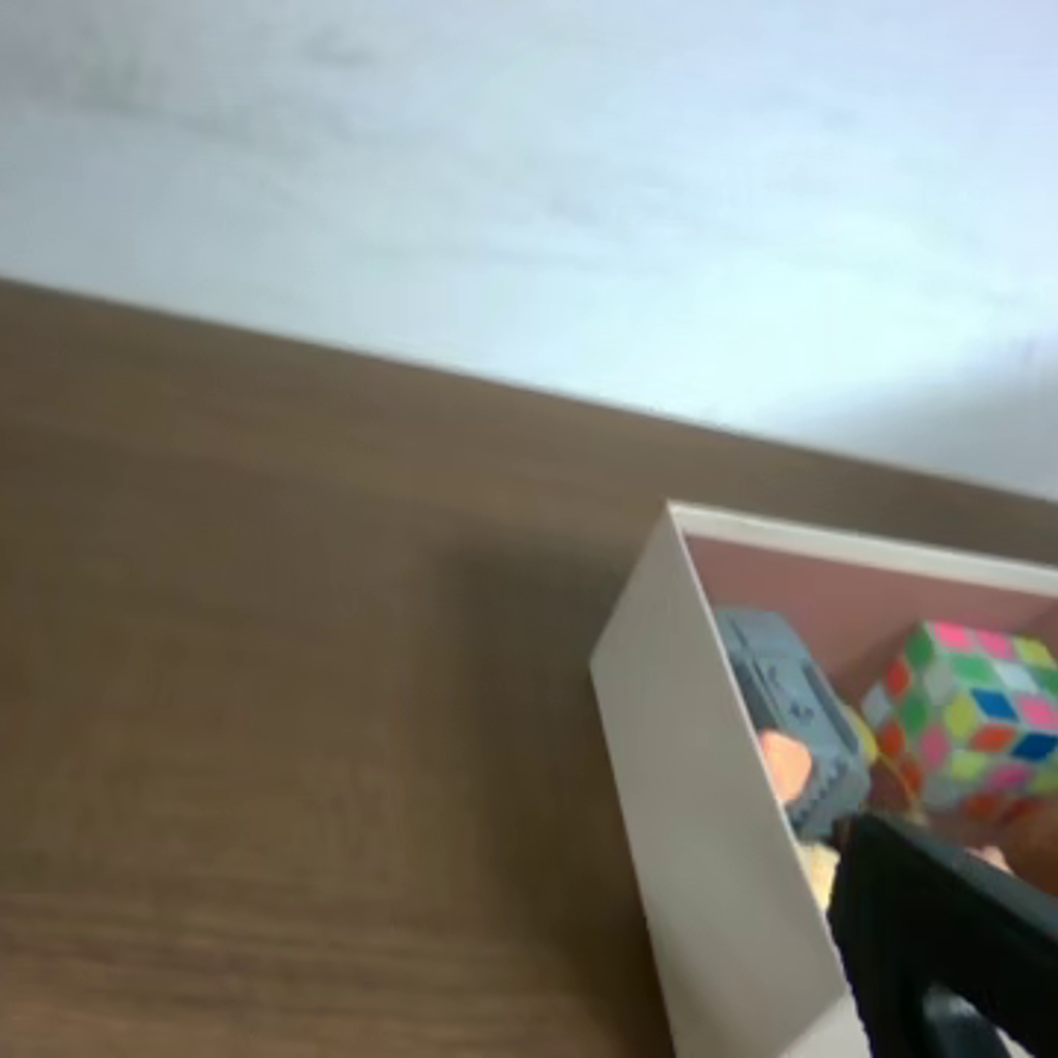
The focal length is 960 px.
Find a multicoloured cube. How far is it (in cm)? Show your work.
Pixel: (991, 736)
Opposite edges: (904, 775), (1053, 660)
Span in the image = √((1053 - 904)² + (775 - 660)²) = 188 px
Actual span ≈ 7.9 cm
Depth = focal length × actual span / span in the image = 960 × 7.9 / 188 = 40.3 cm
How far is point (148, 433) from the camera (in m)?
0.491
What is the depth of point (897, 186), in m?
0.534
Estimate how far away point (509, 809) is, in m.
0.356
